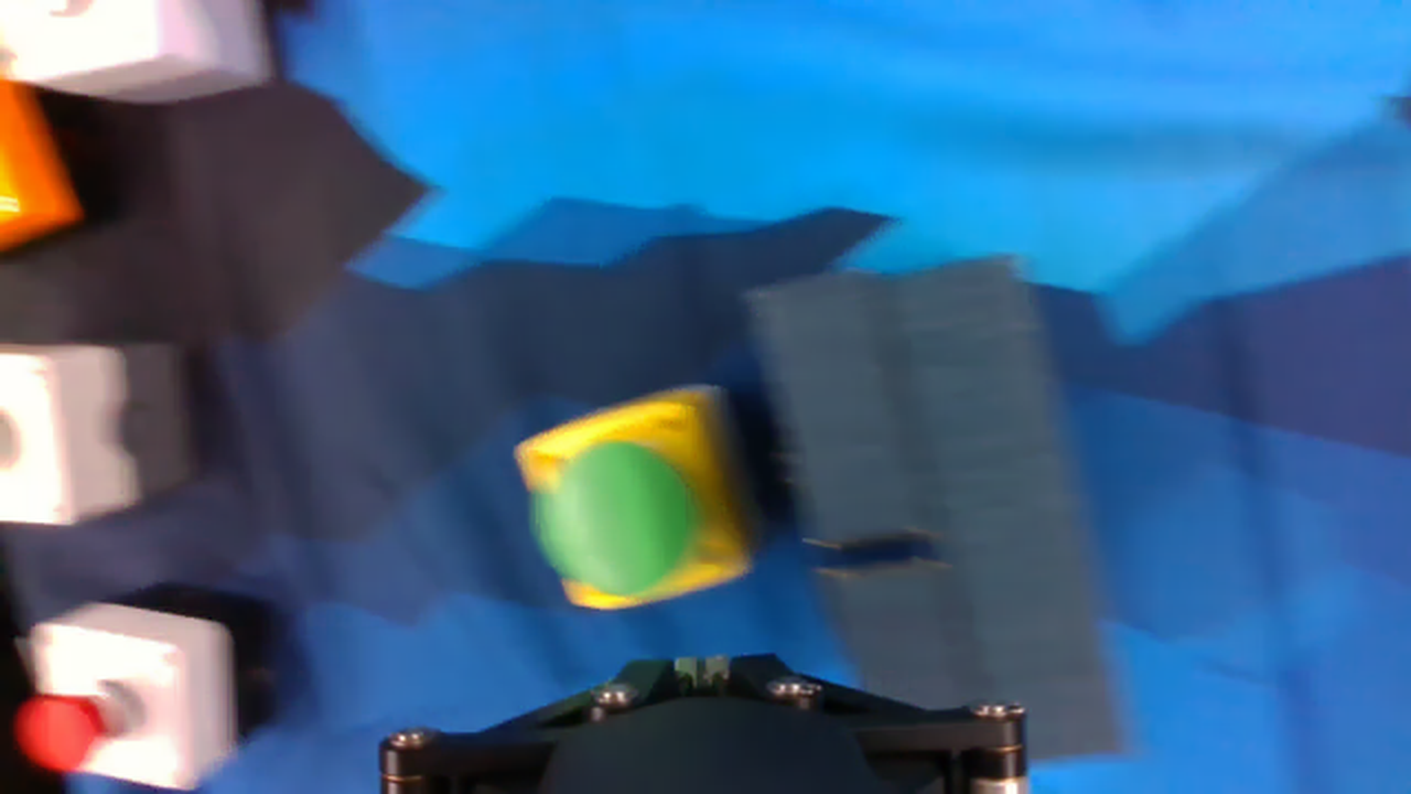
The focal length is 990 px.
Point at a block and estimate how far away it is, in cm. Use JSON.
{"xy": [95, 440], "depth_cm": 46.5}
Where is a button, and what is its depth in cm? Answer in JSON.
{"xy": [60, 728], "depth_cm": 45.2}
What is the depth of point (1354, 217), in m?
0.38
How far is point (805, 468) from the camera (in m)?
0.29
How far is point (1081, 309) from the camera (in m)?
0.41
